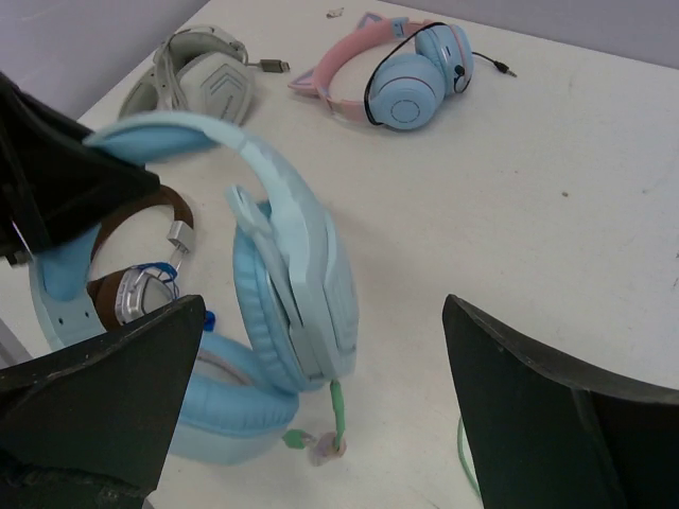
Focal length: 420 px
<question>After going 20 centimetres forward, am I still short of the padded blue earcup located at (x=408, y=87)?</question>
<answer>Yes.</answer>
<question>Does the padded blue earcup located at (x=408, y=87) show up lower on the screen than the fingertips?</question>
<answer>No.</answer>
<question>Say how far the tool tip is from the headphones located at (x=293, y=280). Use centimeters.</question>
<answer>6.8 centimetres.</answer>
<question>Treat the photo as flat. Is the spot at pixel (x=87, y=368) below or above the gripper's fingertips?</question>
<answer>Below.</answer>
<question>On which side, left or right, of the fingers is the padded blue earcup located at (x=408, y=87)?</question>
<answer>Right.</answer>
